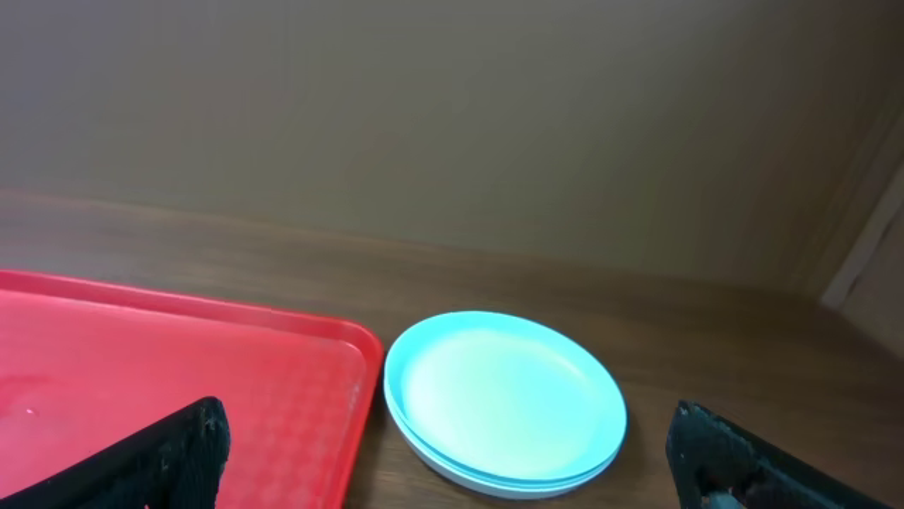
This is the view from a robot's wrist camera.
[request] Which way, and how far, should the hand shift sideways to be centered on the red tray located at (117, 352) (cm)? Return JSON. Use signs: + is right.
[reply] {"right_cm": -26.3}
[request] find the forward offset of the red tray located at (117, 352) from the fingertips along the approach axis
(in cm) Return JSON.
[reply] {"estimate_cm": 22.1}
